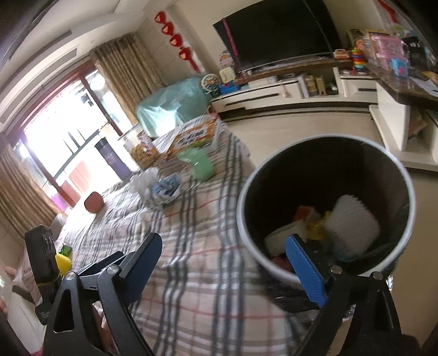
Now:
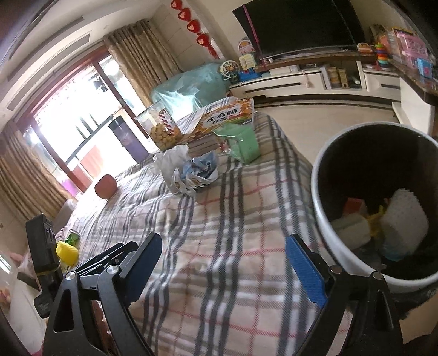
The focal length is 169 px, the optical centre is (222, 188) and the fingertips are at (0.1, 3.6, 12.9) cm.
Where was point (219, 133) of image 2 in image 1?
[181, 157]
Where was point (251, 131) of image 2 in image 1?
[205, 154]
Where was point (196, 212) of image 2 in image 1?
[163, 223]
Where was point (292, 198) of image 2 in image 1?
[227, 210]
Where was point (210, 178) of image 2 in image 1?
[173, 195]
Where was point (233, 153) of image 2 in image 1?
[193, 173]
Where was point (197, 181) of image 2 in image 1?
[163, 198]
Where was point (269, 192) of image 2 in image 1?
[213, 205]
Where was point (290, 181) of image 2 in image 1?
[228, 197]
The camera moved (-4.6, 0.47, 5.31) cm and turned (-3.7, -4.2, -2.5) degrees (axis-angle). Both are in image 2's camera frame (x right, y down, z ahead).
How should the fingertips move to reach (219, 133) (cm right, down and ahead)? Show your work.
Match in image 1: (181, 157)
Lens distortion: too large to triangulate
Depth ~ 25.7 cm
Right of the camera ~ -0.3 cm
Down from the camera ~ -8.6 cm
From the fingertips = (right, down, depth) - fingertips = (-0.3, -8.6, 25.7) - (0.1, 3.6, 12.9) = (-0.4, -12.2, 12.8) cm
Would the fingertips close on that exact spot? no
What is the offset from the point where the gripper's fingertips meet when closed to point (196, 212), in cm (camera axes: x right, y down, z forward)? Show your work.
Match in image 1: (163, 223)
Lens distortion: too large to triangulate
Depth ~ 22.5 cm
Right of the camera = (x - centre x) * depth / focal length = (196 - 222) * 22.5 / 169 = -3.5 cm
Down from the camera = (y - centre y) * depth / focal length = (212 - 188) * 22.5 / 169 = 3.2 cm
From the fingertips = (right, down, depth) - fingertips = (-3.5, 3.2, 22.5) - (0.1, 3.6, 12.9) = (-3.6, -0.4, 9.6) cm
Would the fingertips close on that exact spot? no
